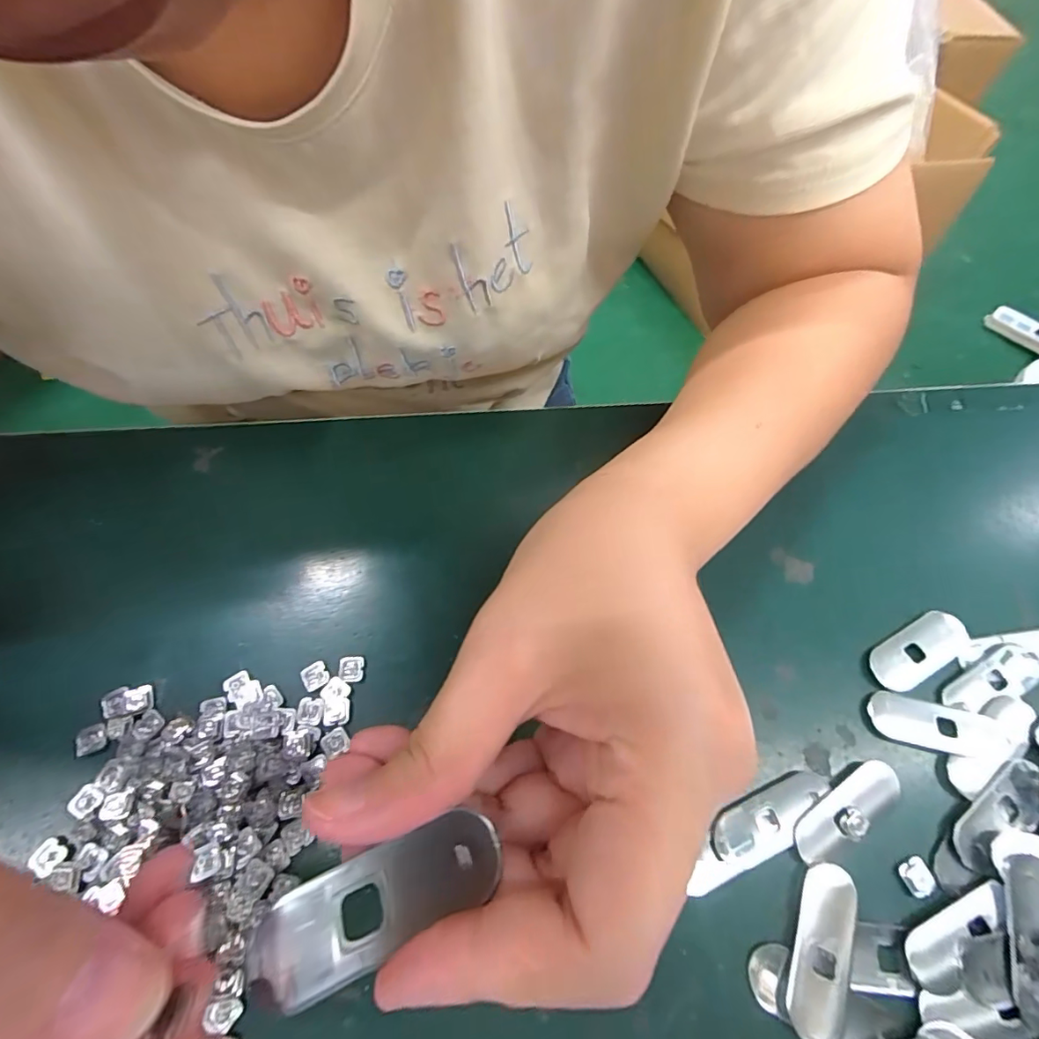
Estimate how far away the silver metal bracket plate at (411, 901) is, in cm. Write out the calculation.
Endpoints: (246, 980), (497, 837)
Physical size ≈ 5.8 cm
Size in pixels = √((497 - 246)² + (980 - 837)²) = 289 px
Focal length ≈ 490 px
Distance from the camera = focal length · physical size / size in pixels = 490 · 5.8 / 289 = 9.8 cm
